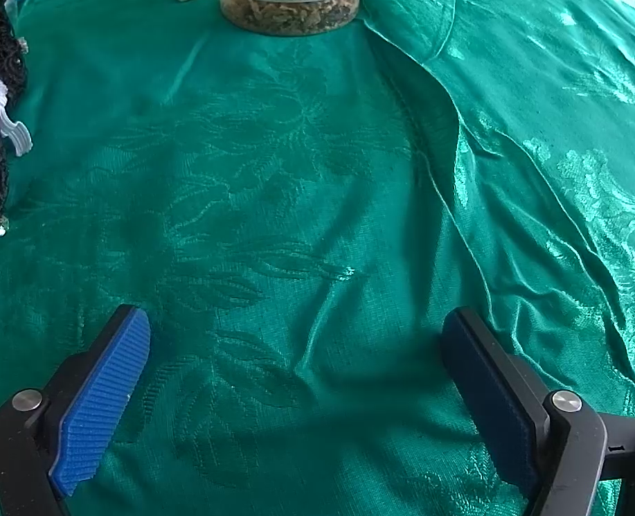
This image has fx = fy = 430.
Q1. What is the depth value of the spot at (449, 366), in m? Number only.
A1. 0.112

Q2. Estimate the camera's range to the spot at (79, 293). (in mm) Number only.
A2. 124

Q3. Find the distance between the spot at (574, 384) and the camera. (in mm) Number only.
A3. 112

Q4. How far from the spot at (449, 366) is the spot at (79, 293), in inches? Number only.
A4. 4.5

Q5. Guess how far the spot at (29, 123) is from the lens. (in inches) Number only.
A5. 6.4

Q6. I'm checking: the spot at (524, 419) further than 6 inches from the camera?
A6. Nope

